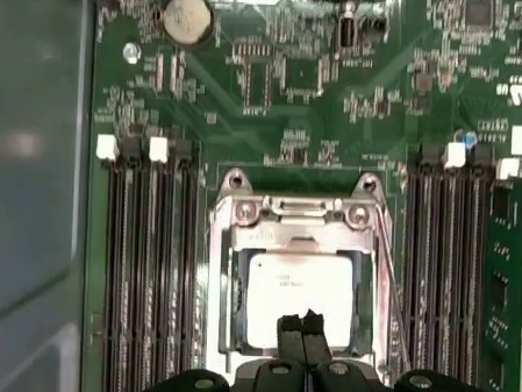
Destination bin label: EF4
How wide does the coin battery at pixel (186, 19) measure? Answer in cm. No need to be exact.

2

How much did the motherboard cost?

Can't tell from the photo.

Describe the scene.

A green computer motherboard is seen from above, with a processor in a metal socket frame and long dark memory slots on both sides. A round coin battery sits near the top. A black gripper reaches in from the bottom edge, over the processor.

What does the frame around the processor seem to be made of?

It seems to be made of shiny silver metal.

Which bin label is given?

The bin label given is EF4.

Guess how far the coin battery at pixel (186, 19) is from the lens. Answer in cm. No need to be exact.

19

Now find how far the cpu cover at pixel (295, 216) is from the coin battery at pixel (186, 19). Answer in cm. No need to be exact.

9

